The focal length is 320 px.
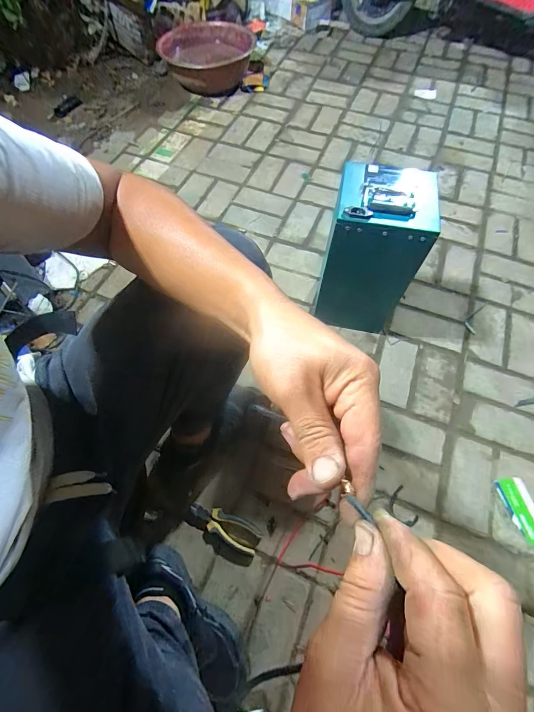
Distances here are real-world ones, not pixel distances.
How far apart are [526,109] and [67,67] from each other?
1.97m

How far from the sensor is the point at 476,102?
129.2cm

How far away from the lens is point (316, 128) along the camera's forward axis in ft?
4.14

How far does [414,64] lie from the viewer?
148.2 cm

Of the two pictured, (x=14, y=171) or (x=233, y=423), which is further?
(x=233, y=423)

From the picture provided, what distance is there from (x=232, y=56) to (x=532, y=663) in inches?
82.13

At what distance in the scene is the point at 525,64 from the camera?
4.505 feet

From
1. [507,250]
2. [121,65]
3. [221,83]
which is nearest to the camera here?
[507,250]

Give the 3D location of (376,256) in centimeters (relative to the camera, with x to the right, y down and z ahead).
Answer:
(20.9, -19.0, 60.0)

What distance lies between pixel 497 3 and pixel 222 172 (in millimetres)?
1268

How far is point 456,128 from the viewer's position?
1221 mm

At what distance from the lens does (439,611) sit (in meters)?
0.11

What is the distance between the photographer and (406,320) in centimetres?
83.6

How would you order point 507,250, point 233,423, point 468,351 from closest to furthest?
point 233,423 → point 468,351 → point 507,250

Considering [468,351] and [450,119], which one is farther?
[450,119]

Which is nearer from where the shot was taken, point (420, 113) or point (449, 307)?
point (449, 307)

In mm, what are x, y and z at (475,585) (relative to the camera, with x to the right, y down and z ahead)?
(83, 92, 126)

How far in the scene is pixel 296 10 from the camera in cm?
155.5

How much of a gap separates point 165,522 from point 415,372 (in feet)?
2.15

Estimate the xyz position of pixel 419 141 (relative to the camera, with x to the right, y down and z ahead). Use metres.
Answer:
(0.575, -0.806, 1.186)

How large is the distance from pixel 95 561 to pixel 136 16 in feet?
6.21

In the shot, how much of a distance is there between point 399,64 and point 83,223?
1.93 meters

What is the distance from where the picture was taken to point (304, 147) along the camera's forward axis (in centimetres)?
121.0
